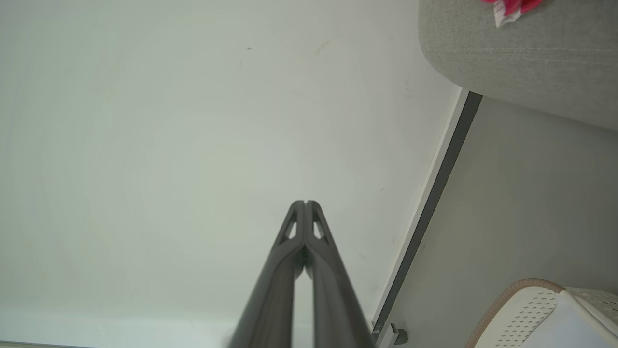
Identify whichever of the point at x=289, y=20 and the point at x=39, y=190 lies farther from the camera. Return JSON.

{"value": "point at x=39, y=190"}

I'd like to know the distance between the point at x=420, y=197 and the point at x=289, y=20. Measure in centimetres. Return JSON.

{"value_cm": 60.6}

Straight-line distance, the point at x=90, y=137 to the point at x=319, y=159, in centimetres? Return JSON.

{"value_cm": 59.1}

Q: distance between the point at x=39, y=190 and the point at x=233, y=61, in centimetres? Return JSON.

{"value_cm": 66.3}

